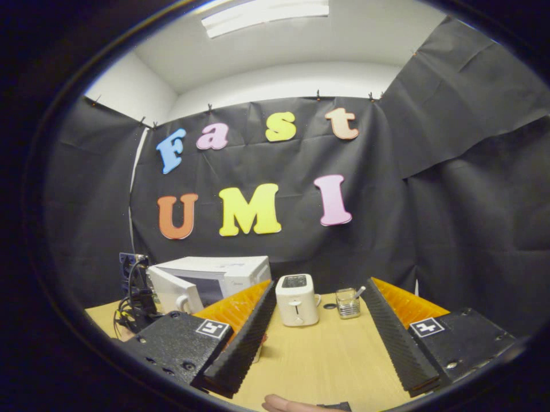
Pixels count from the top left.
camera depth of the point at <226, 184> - 1.12 m
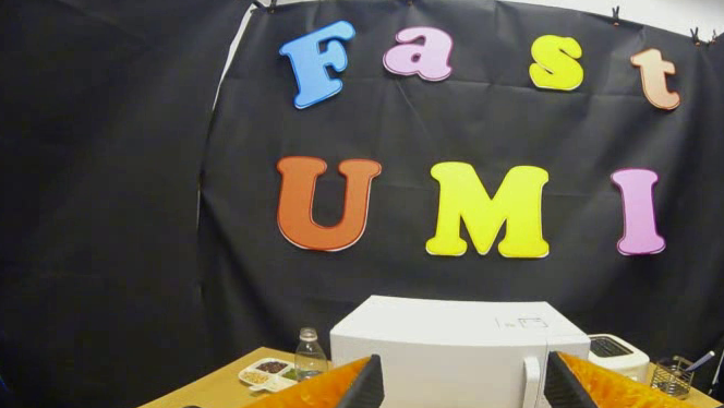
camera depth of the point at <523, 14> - 1.01 m
